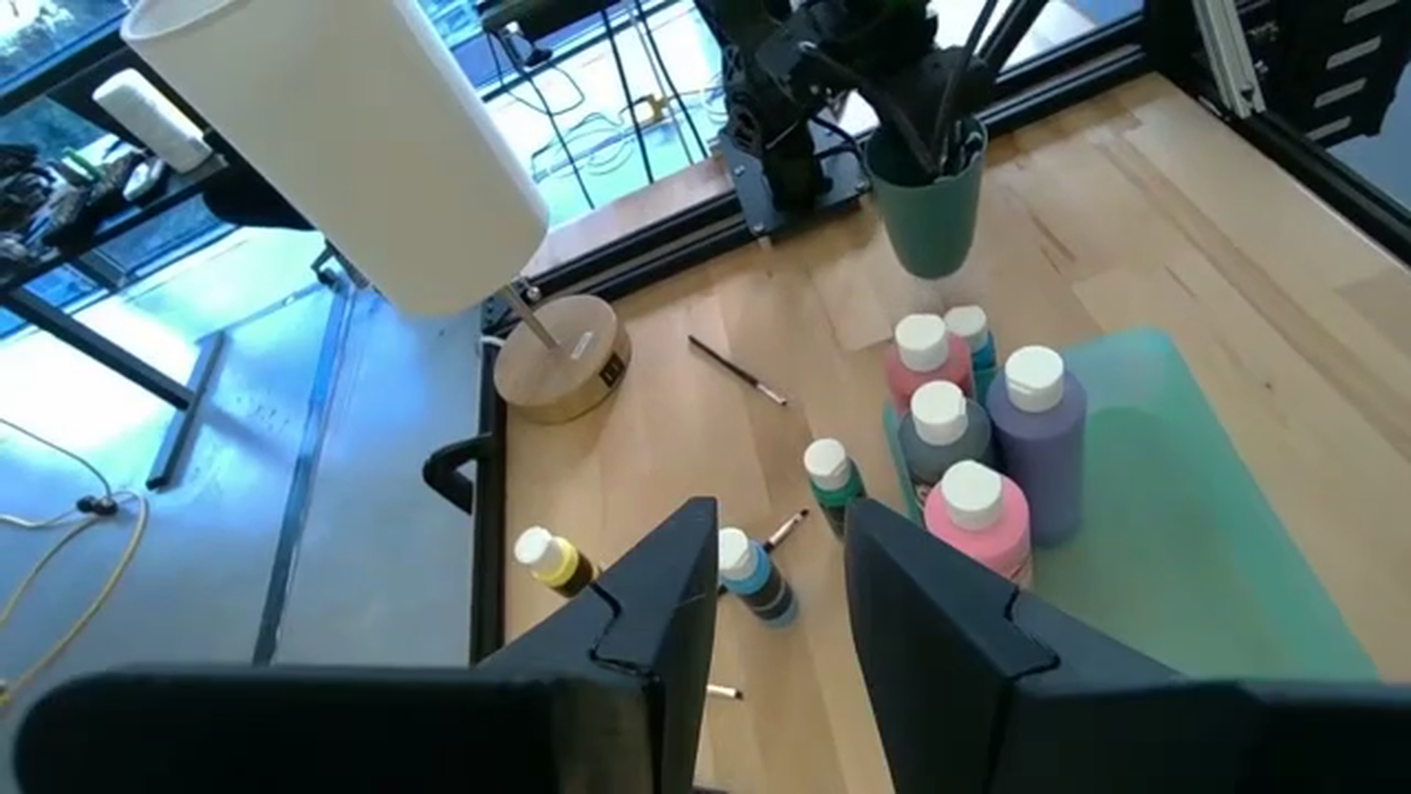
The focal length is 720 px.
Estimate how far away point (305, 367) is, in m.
2.556
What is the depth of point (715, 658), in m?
0.504
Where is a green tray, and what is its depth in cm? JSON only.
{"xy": [1182, 574], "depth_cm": 42.6}
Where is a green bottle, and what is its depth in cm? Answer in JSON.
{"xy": [834, 477], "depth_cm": 44.5}
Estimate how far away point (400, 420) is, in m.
2.184
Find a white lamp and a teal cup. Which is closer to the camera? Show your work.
White lamp: pixel (325, 80), depth ~ 42.0 cm
Teal cup: pixel (929, 210), depth ~ 51.2 cm
Comparison: 42.0 < 51.2
Answer: white lamp
